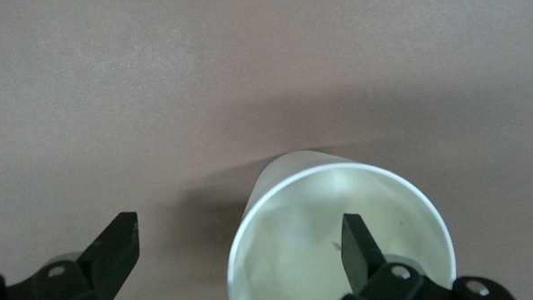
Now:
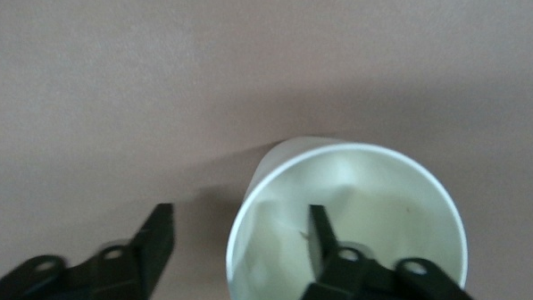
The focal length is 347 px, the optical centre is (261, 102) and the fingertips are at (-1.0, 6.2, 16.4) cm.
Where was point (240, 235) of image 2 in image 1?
[241, 245]
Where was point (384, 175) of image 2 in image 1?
[379, 189]
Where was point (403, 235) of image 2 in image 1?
[397, 246]
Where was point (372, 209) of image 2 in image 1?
[369, 220]
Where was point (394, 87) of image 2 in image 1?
[388, 102]
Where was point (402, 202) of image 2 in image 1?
[395, 214]
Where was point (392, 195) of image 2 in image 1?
[386, 208]
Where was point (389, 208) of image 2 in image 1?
[384, 219]
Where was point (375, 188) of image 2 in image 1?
[370, 201]
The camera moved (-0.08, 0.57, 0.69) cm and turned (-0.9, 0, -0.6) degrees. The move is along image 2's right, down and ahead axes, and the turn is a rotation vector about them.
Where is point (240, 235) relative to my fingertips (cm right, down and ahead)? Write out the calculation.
Match in image 1: (241, 245)
Lens distortion: small
With the camera's turn undone = (241, 245) rotated by (0.9, 0, 0.6) degrees = (240, 238)
Parallax in y = 238 − 235 = 3 px, too small to triangulate
Depth ≈ 12.5 cm
Right of the camera = (x − centre x) × depth ÷ focal length = (240 − 261) × 12.5 ÷ 347 = -0.8 cm
Down from the camera = (y − centre y) × depth ÷ focal length = (235 − 102) × 12.5 ÷ 347 = 4.8 cm
Offset = (right, down, depth) − fingertips = (-0.8, 4.8, 12.5) − (-1.0, 6.2, 16.4) = (0.2, -1.4, -3.9) cm
Would the fingertips close on that exact spot? maybe
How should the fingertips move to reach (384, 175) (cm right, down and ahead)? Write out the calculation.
Match in image 1: (379, 189)
Lens distortion: small
With the camera's turn undone = (379, 189) rotated by (0.9, 0, 0.6) degrees = (378, 184)
Parallax in y = 184 − 175 = 9 px, too small to triangulate
Depth ≈ 16.4 cm
Right of the camera = (x − centre x) × depth ÷ focal length = (384 − 261) × 16.4 ÷ 347 = 5.8 cm
Down from the camera = (y − centre y) × depth ÷ focal length = (175 − 102) × 16.4 ÷ 347 = 3.5 cm
Offset = (right, down, depth) − fingertips = (5.8, 3.5, 16.4) − (-1.0, 6.2, 16.4) = (6.8, -2.7, 0.0) cm
Would the fingertips close on that exact spot? no
